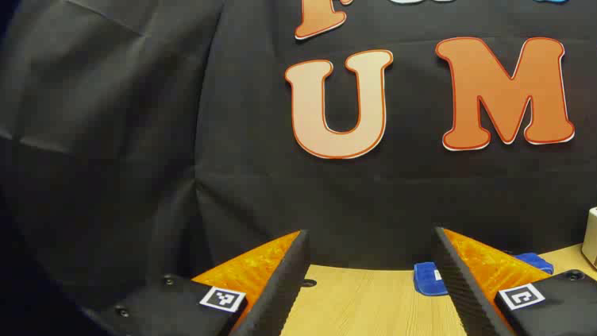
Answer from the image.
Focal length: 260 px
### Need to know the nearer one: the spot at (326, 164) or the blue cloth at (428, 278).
blue cloth at (428, 278)

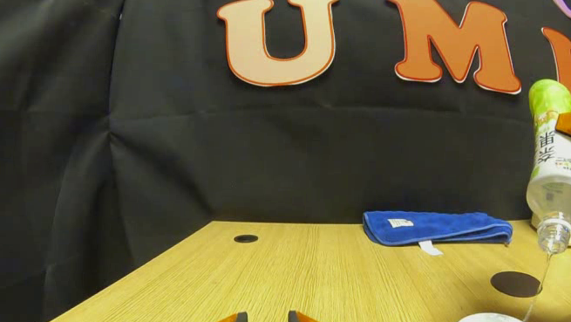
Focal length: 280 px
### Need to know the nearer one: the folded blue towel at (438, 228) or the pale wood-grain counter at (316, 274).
pale wood-grain counter

